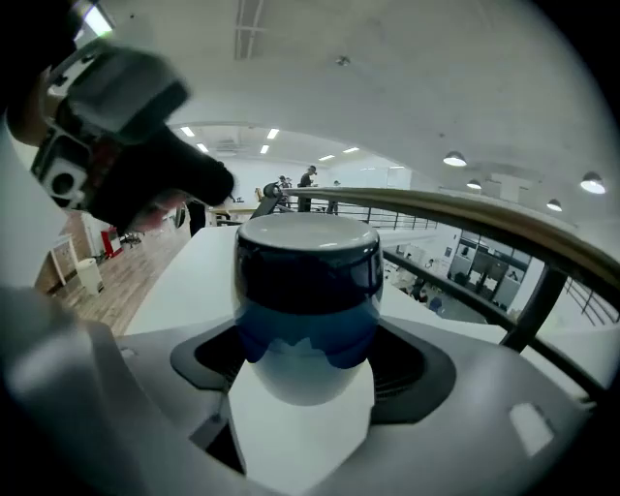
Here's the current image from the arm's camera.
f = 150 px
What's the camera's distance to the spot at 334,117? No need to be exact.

About 2.2 m

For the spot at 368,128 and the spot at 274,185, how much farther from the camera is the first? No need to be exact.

About 0.9 m

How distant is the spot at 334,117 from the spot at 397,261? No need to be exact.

About 3.0 m

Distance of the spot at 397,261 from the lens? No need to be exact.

About 0.5 m

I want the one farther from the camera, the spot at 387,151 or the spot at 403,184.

The spot at 403,184

